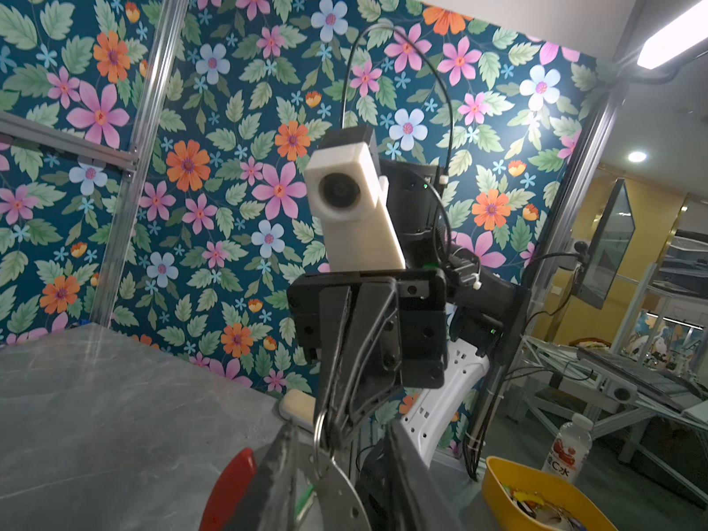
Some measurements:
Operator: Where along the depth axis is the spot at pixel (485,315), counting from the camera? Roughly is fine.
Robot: 481 mm
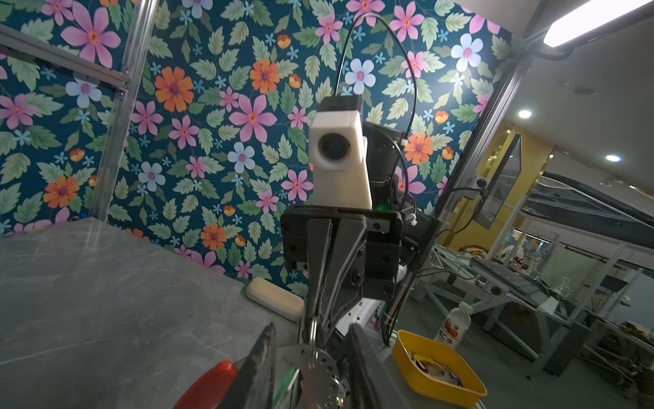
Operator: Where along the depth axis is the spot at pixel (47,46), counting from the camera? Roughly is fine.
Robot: 461 mm
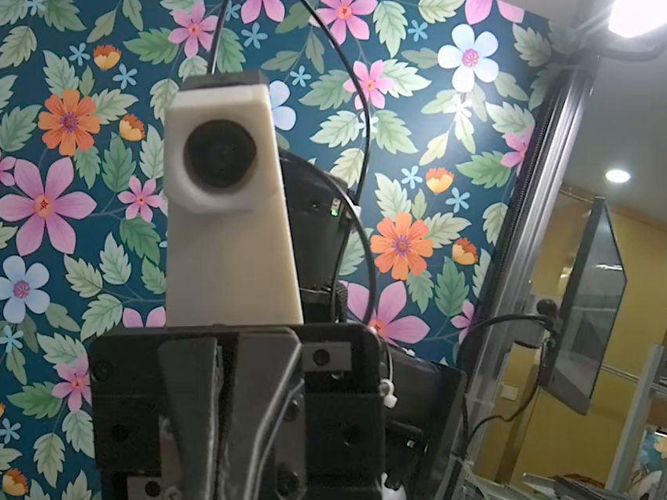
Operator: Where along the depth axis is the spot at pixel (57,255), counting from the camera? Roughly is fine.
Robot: 676 mm
